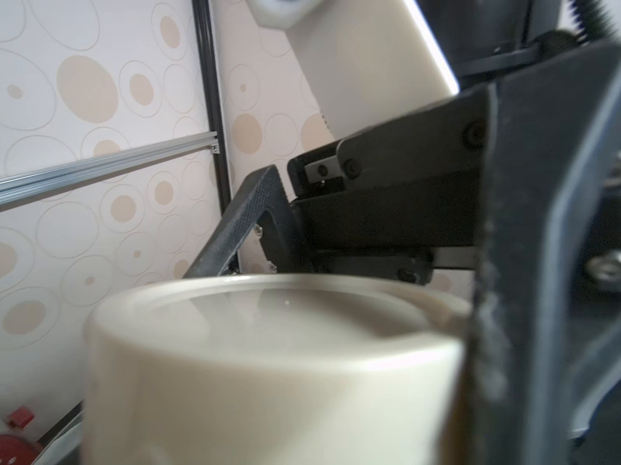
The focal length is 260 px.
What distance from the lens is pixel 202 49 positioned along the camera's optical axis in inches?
26.50

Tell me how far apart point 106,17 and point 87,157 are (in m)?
0.26

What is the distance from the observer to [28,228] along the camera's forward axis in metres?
0.40

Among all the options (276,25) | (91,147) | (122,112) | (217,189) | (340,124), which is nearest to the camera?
(276,25)

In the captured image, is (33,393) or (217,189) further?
(217,189)

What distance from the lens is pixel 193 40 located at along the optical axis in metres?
0.66

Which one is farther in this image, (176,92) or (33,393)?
(176,92)

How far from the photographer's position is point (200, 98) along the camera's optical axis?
27.77 inches

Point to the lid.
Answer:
(277,362)

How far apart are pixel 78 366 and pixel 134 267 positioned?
221 millimetres

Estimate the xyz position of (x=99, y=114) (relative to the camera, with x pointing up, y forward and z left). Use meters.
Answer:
(0.221, 0.473, 0.418)

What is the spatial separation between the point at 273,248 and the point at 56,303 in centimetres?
59.2

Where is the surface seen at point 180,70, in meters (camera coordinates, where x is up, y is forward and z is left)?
(0.388, 0.631, 0.334)

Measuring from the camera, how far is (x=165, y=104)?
0.61 m

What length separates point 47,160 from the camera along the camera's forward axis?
1.338 feet

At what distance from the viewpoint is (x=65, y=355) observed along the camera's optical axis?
0.48 meters

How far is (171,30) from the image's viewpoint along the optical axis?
591 millimetres

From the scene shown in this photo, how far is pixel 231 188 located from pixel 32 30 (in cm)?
53.2
